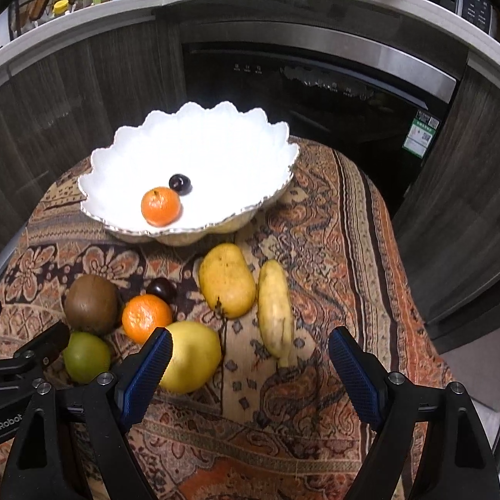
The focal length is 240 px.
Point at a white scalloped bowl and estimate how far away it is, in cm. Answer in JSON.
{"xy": [237, 159], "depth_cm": 32.3}
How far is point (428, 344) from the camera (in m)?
0.192
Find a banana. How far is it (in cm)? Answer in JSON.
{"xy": [275, 316], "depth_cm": 19.3}
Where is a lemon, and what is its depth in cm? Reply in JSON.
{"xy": [196, 355], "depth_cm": 15.5}
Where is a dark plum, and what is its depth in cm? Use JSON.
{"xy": [160, 287], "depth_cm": 21.1}
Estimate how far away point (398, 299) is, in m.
0.223
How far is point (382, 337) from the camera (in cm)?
20.0
